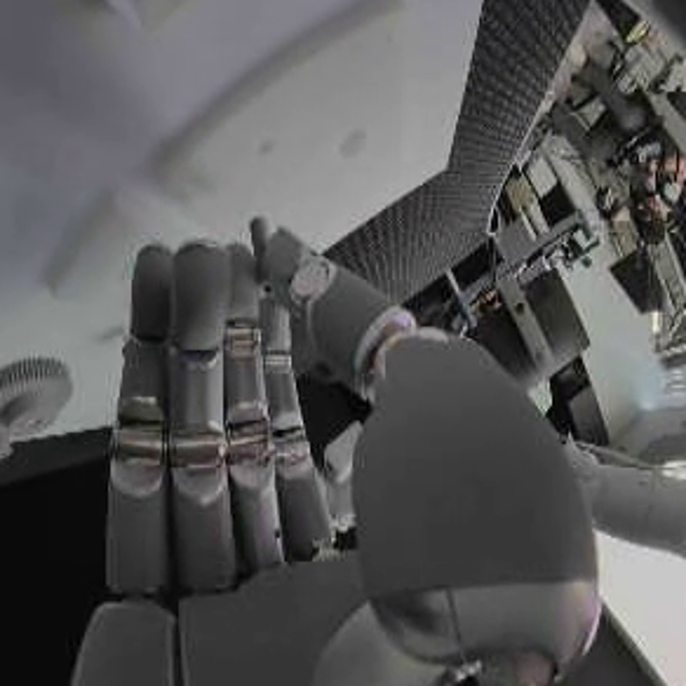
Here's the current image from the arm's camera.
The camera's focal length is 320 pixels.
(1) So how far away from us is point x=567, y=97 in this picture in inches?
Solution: Somewhere near 67.6in.
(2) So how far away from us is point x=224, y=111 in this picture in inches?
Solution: Somewhere near 4.0in.
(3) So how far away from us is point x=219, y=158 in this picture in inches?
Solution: Somewhere near 4.7in.
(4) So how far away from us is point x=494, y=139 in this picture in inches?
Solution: Somewhere near 9.9in.
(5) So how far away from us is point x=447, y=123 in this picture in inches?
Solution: Somewhere near 7.6in.
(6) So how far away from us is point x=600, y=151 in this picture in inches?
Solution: Somewhere near 62.0in.
